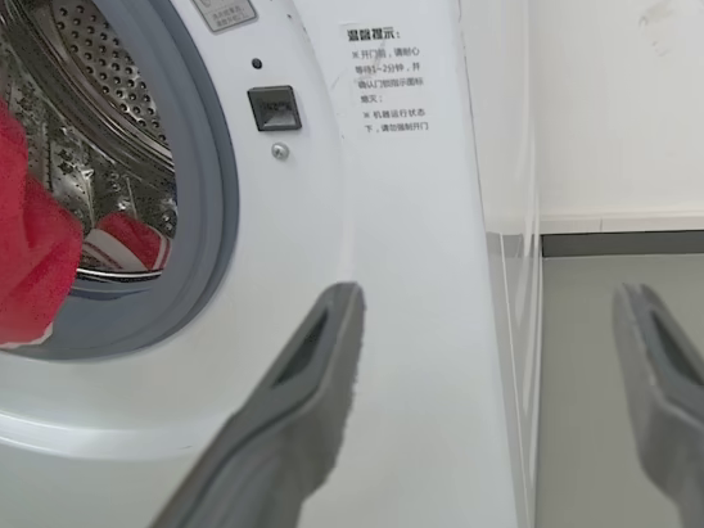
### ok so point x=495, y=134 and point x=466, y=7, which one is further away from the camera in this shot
point x=495, y=134

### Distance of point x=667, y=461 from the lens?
About 7.9 cm from the camera.

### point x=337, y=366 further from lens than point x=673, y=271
no

